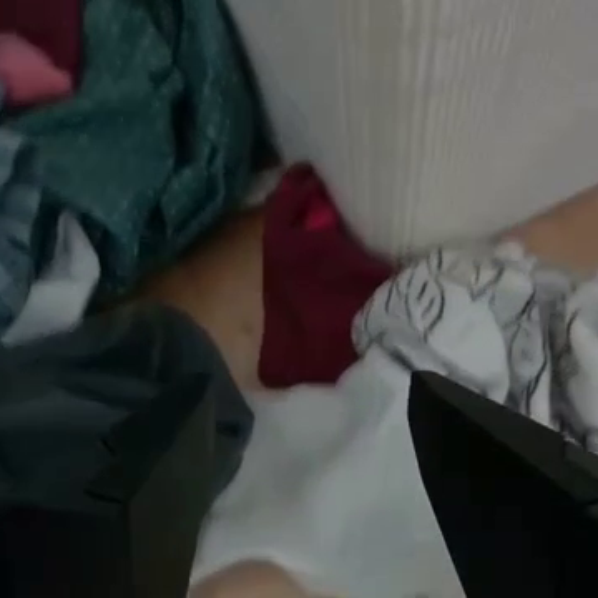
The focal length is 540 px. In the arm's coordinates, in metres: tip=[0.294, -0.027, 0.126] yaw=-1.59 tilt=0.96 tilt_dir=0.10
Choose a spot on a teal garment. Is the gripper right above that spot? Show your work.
Teal garment: pixel (143, 143)
Spot straight below the gripper: (339, 510)
Gap right in the picture ≈ -0.078 m
Gap up in the picture ≈ 0.160 m
Picture right, in the arm's axes = (cos(yaw), sin(yaw)) = (cos(-1.59), sin(-1.59)) = (-0.019, -1.000)
Picture up, in the arm's axes = (-sin(yaw), cos(yaw)) = (1.000, -0.019)
Move = gap right · picture right + gap up · picture up = -0.078 · (-0.019, -1.000) + 0.160 · (1.000, -0.019) = (0.161, 0.075) m
New position = tip + move = (0.294, -0.027) + (0.161, 0.075) = (0.455, 0.048) m
Distance to move = √(0.161² + 0.075²) = 0.178 m
Lined up (within 0.02 m)? 0.178 ≥ 0.02, so no
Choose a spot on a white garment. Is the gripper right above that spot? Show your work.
White garment: pixel (319, 512)
Spot straight below the gripper: (339, 510)
Gap right in the picture ≈ -0.007 m
Gap up in the picture ≈ 0.001 m
Picture right, in the arm's axes = (cos(yaw), sin(yaw)) = (cos(-1.59), sin(-1.59)) = (-0.019, -1.000)
Picture up, in the arm's axes = (-sin(yaw), cos(yaw)) = (1.000, -0.019)
Move = gap right · picture right + gap up · picture up = -0.007 · (-0.019, -1.000) + 0.001 · (1.000, -0.019) = (0.001, 0.007) m
New position = tip + move = (0.294, -0.027) + (0.001, 0.007) = (0.295, -0.020) m
Distance to move = √(0.001² + 0.007²) = 0.007 m
Lined up (within 0.02 m)? 0.007 < 0.02, so yes
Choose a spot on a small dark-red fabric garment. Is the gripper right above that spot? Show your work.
Small dark-red fabric garment: pixel (324, 274)
Spot straight below the gripper: (339, 510)
Gap right in the picture ≈ 0.001 m
Gap up in the picture ≈ 0.104 m
Picture right, in the arm's axes = (cos(yaw), sin(yaw)) = (cos(-1.59), sin(-1.59)) = (-0.019, -1.000)
Picture up, in the arm's axes = (-sin(yaw), cos(yaw)) = (1.000, -0.019)
Move = gap right · picture right + gap up · picture up = 0.001 · (-0.019, -1.000) + 0.104 · (1.000, -0.019) = (0.104, -0.003) m
New position = tip + move = (0.294, -0.027) + (0.104, -0.003) = (0.398, -0.030) m
Distance to move = √(0.104² + (-0.003)²) = 0.104 m
Lined up (within 0.02 m)? 0.104 ≥ 0.02, so no
